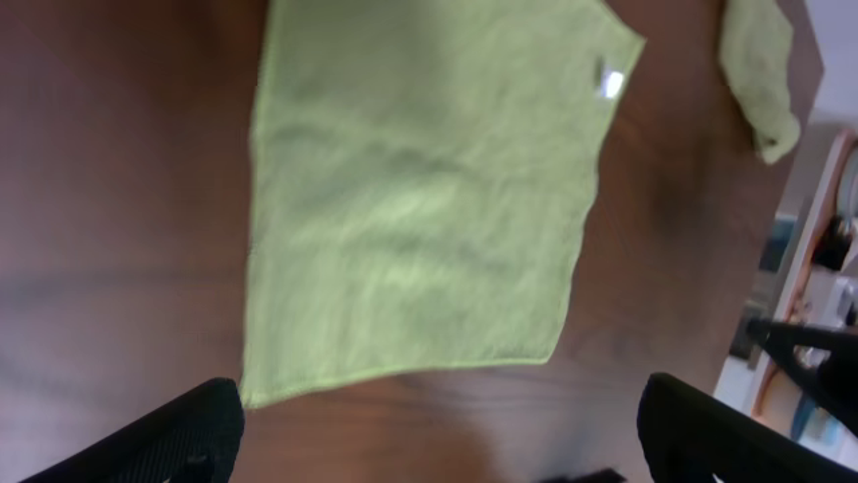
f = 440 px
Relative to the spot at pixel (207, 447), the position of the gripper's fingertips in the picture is higher.
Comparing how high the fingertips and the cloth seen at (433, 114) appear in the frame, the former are lower.
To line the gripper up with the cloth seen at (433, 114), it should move 1 mm right and 24 mm up.
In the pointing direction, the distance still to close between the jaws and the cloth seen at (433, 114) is 212 mm.
